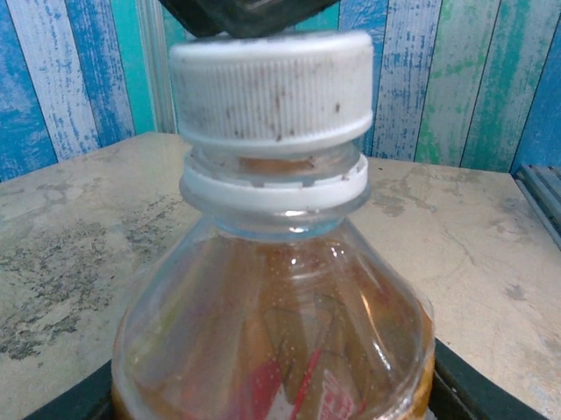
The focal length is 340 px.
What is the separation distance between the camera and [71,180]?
49.7 centimetres

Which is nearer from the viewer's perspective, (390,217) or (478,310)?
(478,310)

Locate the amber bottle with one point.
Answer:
[272,332]

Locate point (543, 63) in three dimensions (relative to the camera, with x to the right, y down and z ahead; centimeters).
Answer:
(40.2, -22.6, 51.9)

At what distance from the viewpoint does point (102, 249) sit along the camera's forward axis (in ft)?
1.108

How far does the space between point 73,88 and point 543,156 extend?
81.8 cm

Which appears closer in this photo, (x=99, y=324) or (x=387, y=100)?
(x=99, y=324)

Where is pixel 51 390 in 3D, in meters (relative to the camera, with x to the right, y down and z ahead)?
(-0.138, 0.108, 0.202)

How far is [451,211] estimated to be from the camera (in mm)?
423

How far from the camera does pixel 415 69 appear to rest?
0.582 meters

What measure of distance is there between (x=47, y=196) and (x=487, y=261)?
1.722 ft

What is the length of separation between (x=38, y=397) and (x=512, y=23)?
702mm

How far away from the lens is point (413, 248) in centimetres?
34.6

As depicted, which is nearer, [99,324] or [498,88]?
[99,324]

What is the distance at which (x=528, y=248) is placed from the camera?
34.6cm

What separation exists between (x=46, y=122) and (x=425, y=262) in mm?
605

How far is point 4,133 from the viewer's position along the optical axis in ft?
1.643

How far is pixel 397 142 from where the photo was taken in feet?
2.115
